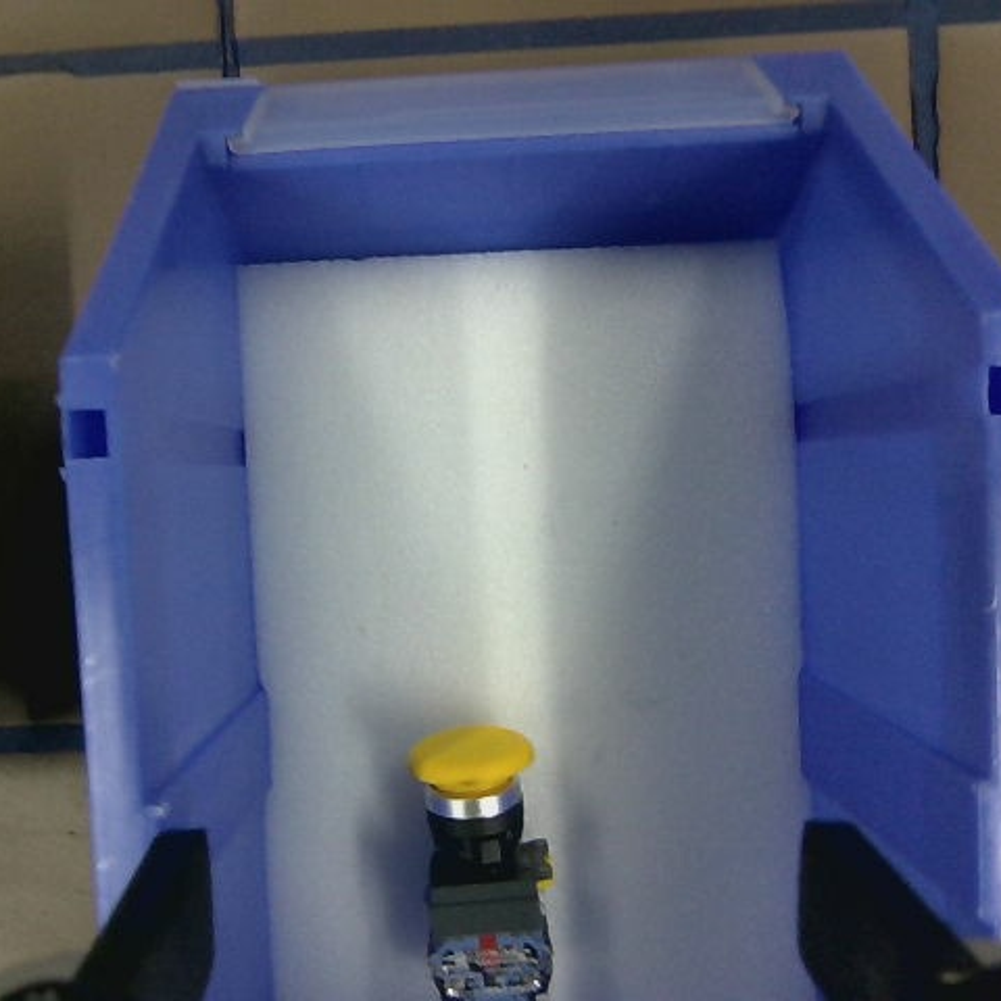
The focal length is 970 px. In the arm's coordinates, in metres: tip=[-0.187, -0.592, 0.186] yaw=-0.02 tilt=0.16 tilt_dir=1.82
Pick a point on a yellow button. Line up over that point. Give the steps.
Yellow button: pixel (468, 762)
Where the gripper would land: (488, 701)
Gap right in the image: about -0.006 m
Gap up in the image: about -0.013 m
Image right, in the arm's axes = (cos(yaw), sin(yaw)) = (cos(-0.02), sin(-0.02)) = (1.000, -0.020)
Image up, in the arm's axes = (-sin(yaw), cos(yaw)) = (0.020, 1.000)
Move = gap right * image right + gap up * image up = -0.006 * (1.000, -0.020) + (-0.013) * (0.020, 1.000) = (-0.006, -0.013) m
Goal = tip + move = (-0.187, -0.592) + (-0.006, -0.013) = (-0.193, -0.605) m
Distance to move = sqrt((-0.006)^2 + (-0.013)^2) = 0.014 m
Lined up to begin with (within 0.02 m)? 0.014 < 0.02, so yes
